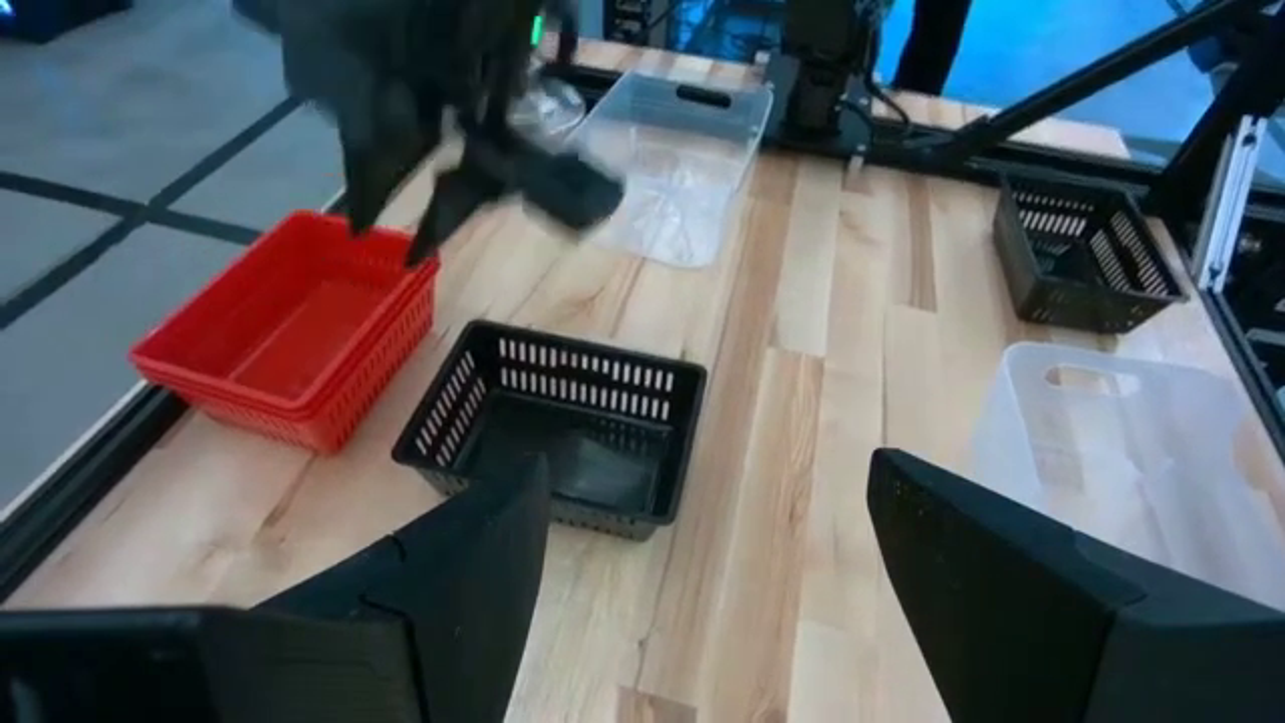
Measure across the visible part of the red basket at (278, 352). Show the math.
Physical span ≈ 12.6 cm
Opposite edges: (228, 270), (384, 386)
Span in the image = √((384 - 228)² + (386 - 270)²) = 194 px
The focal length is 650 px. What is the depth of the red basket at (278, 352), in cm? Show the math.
Depth = focal length · physical span / span in the image = 650 · 12.6 / 194 = 42.2 cm
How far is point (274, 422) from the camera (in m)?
0.374
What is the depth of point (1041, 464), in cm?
43.5
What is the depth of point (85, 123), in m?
2.333
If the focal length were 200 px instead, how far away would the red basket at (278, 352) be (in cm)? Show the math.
Depth = focal length · physical span / span in the image = 200 · 12.6 / 194 = 13.0 cm
